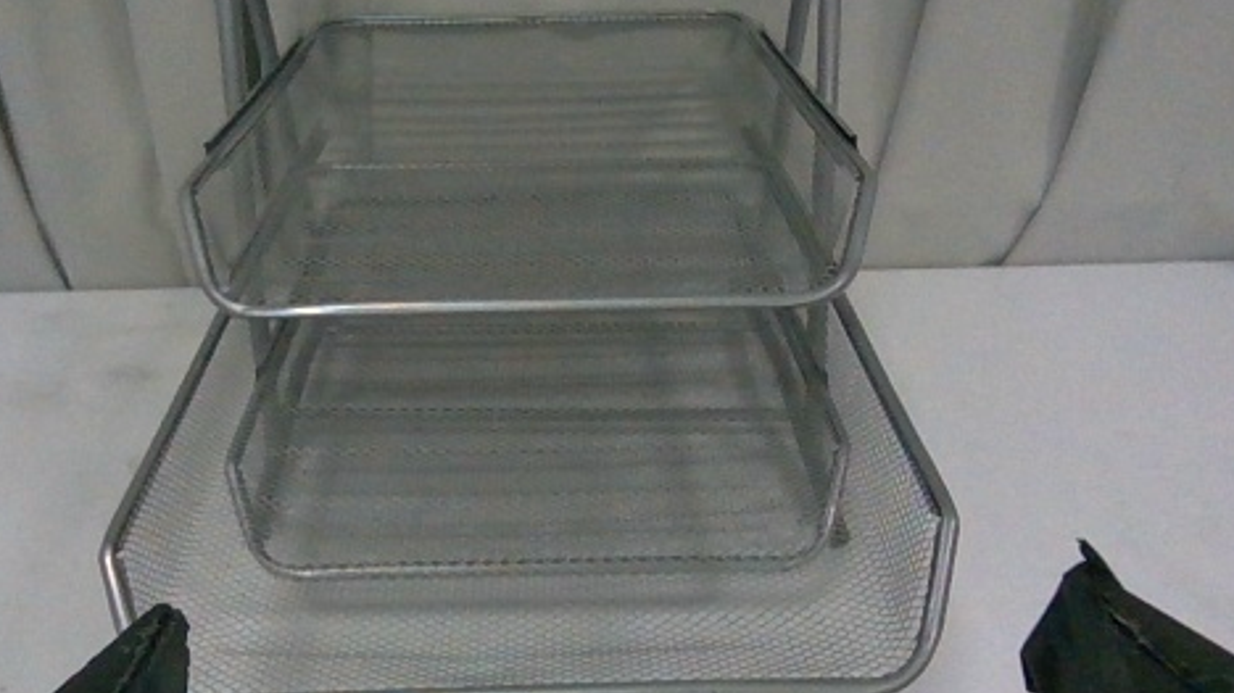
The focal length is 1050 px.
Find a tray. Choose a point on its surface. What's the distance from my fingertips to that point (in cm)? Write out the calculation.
Where the fingertips would meet: at (571, 609), depth ~ 10.0 cm
Tray: at (602, 162), depth ~ 68.8 cm
Forward = object depth - fingertip depth = 68.8 - 10.0 = 58.8 cm
Right of the fingertips ~ 6.6 cm
Down from the fingertips ~ -16.1 cm
Straight-line distance = sqrt(forward**2 + right**2 + down**2) = sqrt(58.8**2 + 6.6**2 + (-16.1)**2) = 61.3 cm
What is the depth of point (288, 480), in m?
0.55
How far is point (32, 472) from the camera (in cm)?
57.1
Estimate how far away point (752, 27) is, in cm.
60.4
